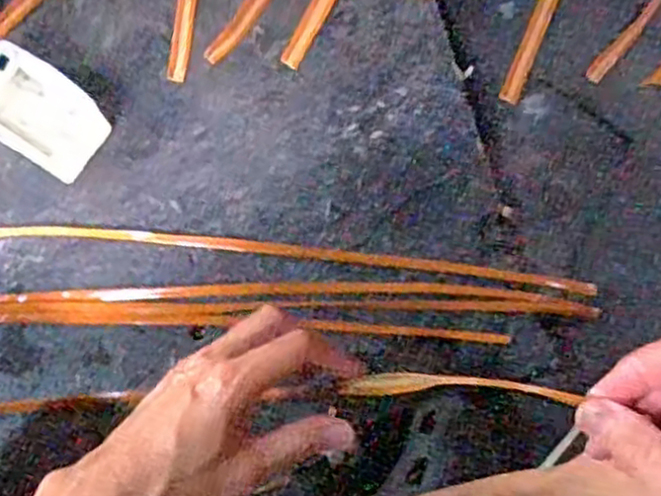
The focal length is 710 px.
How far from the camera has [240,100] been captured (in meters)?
0.58

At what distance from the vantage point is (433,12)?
595 mm

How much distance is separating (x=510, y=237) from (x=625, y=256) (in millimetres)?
98

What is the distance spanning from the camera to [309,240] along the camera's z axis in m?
0.56

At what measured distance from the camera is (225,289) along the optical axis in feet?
1.80

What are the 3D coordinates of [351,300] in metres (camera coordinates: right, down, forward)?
(0.015, 0.040, 0.544)

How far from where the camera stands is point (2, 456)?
1.707ft

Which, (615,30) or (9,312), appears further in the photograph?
(615,30)

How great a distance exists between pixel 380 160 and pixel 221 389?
0.27 metres

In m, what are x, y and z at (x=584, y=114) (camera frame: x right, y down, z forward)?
(0.215, -0.114, 0.622)

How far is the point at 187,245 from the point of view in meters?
0.56

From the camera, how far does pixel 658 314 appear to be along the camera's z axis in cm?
57.8

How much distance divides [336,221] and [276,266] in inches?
2.32

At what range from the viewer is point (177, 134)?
0.58 meters

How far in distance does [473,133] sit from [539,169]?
0.07 m

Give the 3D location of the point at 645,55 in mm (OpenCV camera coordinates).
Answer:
(272, -166, 635)

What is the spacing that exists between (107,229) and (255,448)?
0.27 meters

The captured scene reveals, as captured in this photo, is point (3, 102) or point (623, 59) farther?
point (623, 59)

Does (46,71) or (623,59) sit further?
(623,59)

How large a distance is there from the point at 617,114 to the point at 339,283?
285mm

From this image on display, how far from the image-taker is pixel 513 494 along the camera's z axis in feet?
1.37
